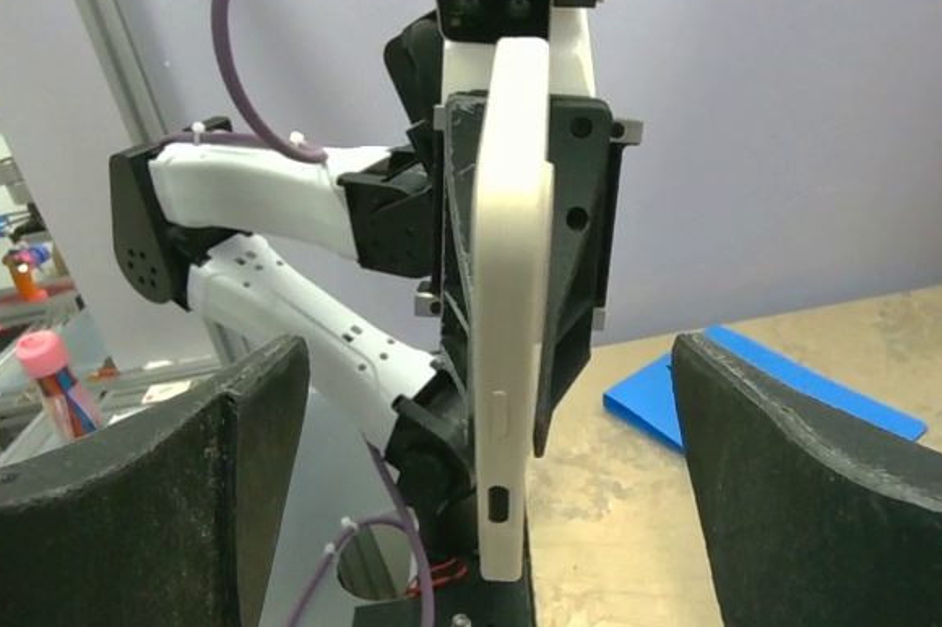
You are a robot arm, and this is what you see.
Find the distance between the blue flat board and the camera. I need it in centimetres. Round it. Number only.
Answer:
66
